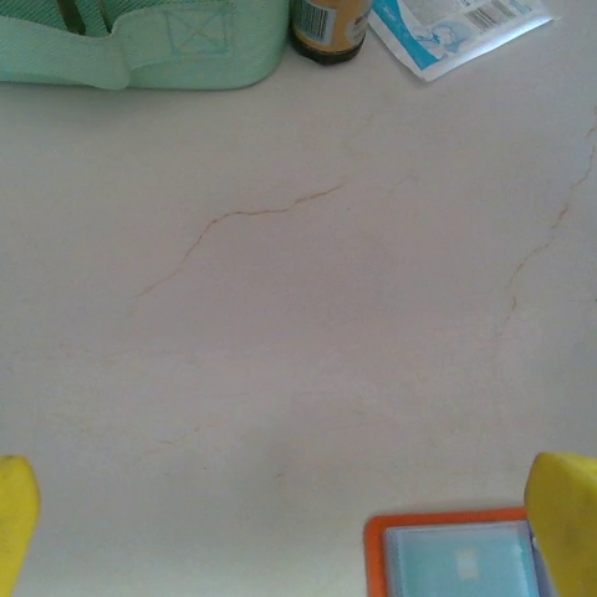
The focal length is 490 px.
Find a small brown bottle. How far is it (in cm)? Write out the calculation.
Location: (327, 27)
Edge pixels: (291, 32), (365, 32)
Size in pixels = 365 - 291 = 74 px
True size ≈ 4.0 cm
Depth = focal length * true size / size in pixels = 490 * 4.0 / 74 = 26.5 cm
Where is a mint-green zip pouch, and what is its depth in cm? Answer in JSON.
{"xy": [162, 44], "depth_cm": 23.7}
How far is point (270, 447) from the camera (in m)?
0.221
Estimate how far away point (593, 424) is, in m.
0.227
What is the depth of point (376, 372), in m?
0.232
